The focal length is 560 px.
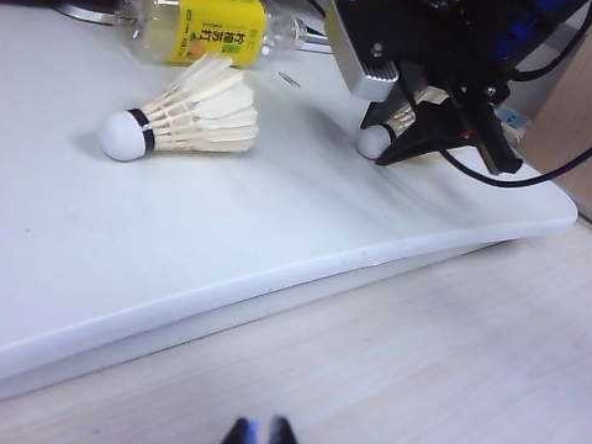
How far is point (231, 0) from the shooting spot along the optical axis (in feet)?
1.490

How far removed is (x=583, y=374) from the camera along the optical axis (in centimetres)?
41.2

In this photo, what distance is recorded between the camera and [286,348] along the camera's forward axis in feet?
1.090

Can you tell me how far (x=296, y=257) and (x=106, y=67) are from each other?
0.217m

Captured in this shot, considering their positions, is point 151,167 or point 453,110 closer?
point 151,167

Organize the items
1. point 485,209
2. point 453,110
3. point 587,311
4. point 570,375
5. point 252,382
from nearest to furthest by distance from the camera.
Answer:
point 252,382
point 453,110
point 570,375
point 485,209
point 587,311

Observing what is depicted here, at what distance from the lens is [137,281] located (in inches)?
10.00

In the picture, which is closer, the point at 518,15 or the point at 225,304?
the point at 225,304

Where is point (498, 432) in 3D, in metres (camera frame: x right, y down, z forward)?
(0.122, 0.127, 0.337)

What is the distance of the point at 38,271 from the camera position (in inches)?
9.43

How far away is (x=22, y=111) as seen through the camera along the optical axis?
1.079ft

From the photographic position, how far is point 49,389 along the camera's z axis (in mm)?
264

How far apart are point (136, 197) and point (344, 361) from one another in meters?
0.155

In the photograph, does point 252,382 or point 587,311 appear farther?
point 587,311

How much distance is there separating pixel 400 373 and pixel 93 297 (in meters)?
0.195

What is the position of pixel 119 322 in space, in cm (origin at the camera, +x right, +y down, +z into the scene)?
(-7.3, 4.2, 23.7)

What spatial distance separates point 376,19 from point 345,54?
0.090 ft

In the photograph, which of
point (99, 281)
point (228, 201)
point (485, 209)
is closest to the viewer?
point (99, 281)

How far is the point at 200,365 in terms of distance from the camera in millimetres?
302

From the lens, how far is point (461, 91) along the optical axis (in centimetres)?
35.2

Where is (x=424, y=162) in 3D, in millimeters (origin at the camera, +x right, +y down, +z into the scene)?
(111, -52, 478)

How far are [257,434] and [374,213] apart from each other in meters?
0.163

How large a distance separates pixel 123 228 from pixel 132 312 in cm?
5.3
